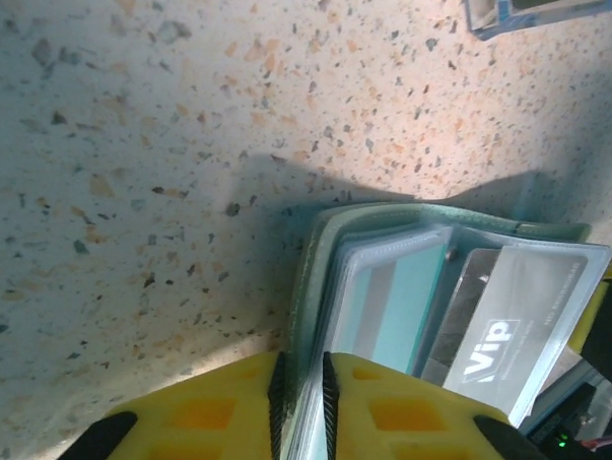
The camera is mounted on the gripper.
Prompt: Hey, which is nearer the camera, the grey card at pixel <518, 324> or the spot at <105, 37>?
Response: the spot at <105, 37>

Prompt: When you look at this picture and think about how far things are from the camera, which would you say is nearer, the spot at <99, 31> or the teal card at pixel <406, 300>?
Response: the spot at <99, 31>

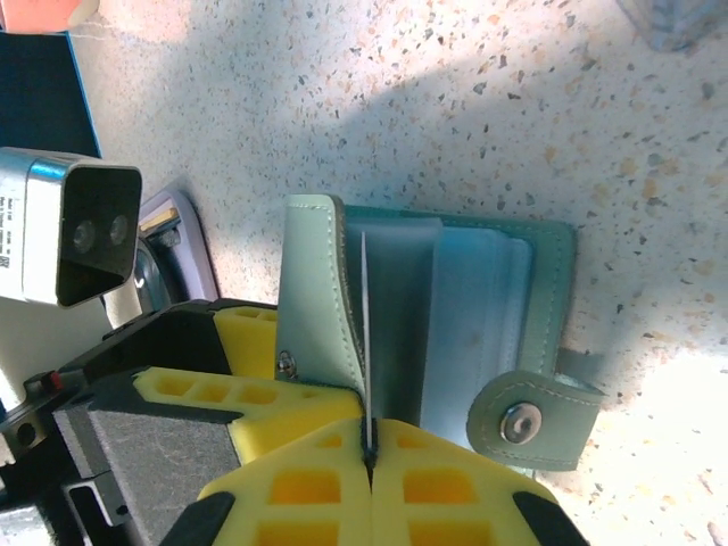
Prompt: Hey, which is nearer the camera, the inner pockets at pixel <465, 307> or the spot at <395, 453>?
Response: the spot at <395, 453>

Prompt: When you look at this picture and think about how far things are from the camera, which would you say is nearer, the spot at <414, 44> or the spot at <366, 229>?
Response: the spot at <366, 229>

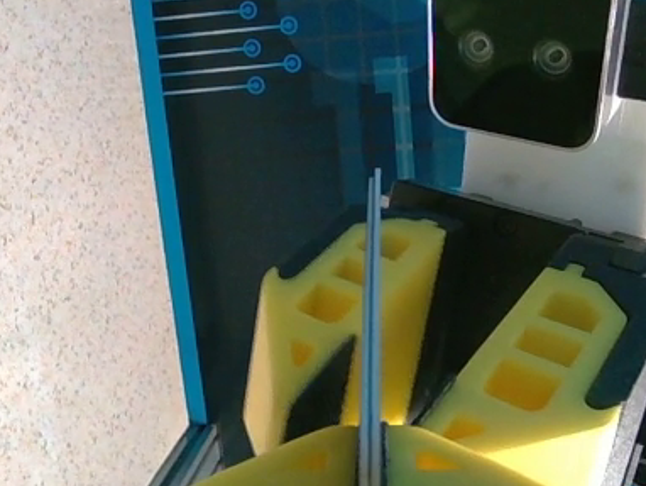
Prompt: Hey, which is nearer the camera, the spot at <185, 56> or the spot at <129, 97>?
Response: the spot at <129, 97>

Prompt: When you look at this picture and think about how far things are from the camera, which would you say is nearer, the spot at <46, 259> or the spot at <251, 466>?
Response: the spot at <251, 466>

